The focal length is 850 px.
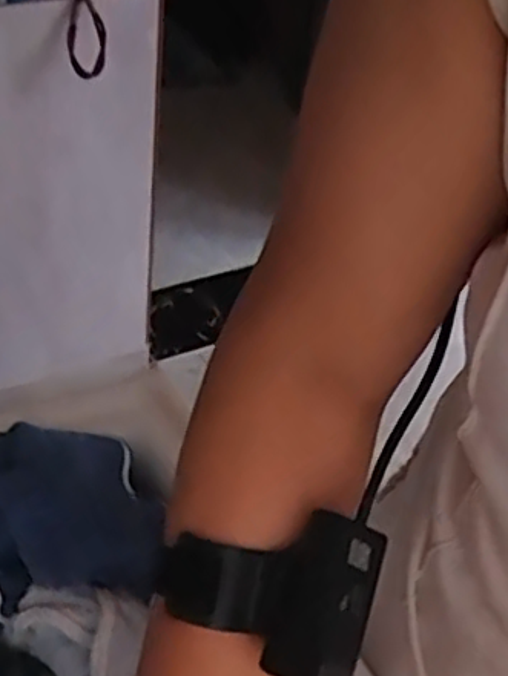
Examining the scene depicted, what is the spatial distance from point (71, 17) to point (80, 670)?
38.38 inches

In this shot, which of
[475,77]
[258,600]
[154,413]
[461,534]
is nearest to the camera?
[475,77]

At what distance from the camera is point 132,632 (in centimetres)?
52.2

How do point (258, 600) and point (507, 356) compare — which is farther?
point (258, 600)

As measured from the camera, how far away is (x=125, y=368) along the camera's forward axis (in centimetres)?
173.2

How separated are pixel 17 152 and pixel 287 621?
112.6cm

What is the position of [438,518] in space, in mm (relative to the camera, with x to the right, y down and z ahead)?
(92, 91, 425)

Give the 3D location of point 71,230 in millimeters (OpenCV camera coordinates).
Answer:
(-317, -185, 1487)

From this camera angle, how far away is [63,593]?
52.0cm

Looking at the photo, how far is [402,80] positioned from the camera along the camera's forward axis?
0.29m

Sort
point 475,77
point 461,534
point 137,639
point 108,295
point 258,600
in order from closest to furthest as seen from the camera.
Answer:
point 475,77
point 258,600
point 461,534
point 137,639
point 108,295

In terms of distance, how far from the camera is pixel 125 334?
1.69 metres

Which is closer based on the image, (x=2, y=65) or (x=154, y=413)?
(x=154, y=413)

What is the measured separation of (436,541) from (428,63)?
0.24 meters

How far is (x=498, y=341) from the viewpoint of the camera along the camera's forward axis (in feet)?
0.97

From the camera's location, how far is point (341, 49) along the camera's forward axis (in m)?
0.32

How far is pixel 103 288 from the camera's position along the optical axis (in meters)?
1.60

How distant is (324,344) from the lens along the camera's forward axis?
0.36 metres

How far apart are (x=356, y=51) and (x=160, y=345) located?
1596 mm

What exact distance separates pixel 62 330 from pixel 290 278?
128.6cm

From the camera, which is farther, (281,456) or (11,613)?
(11,613)

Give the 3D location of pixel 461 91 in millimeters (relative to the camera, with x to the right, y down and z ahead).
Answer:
(63, -75, 274)

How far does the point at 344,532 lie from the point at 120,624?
0.24m
